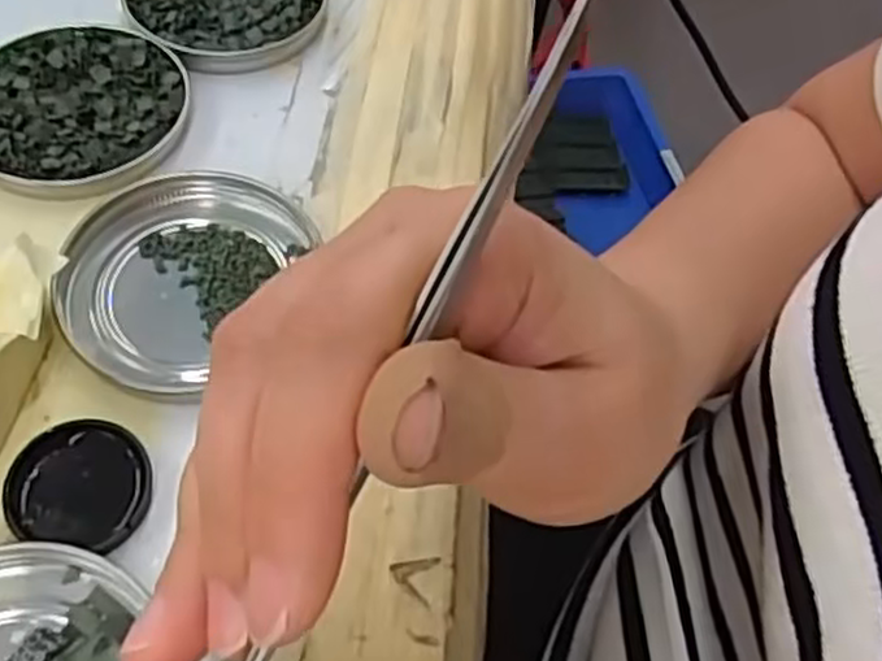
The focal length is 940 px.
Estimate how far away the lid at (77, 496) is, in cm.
24.3
